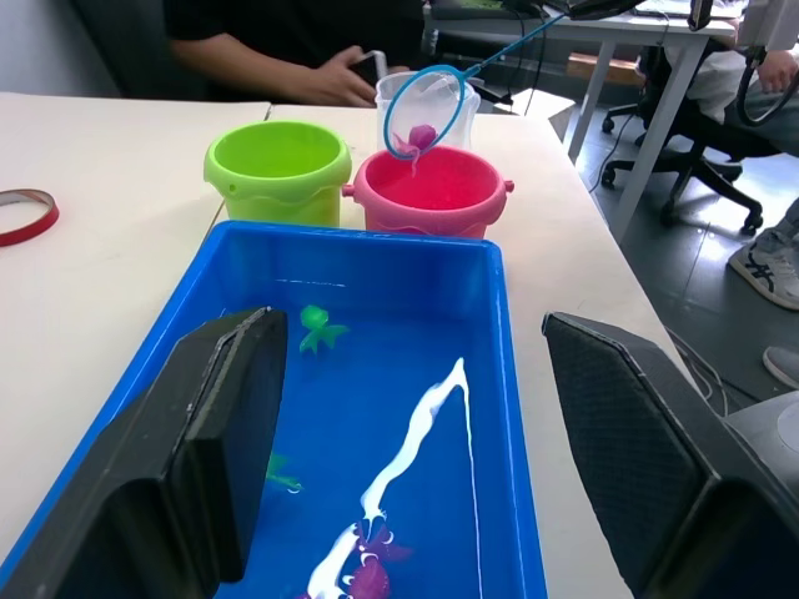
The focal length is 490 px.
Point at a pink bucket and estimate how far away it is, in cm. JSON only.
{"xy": [456, 194], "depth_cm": 41.5}
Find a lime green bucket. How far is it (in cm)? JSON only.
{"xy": [284, 162], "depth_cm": 44.0}
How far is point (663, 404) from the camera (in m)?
0.063
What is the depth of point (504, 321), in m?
0.274
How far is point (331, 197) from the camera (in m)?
0.384
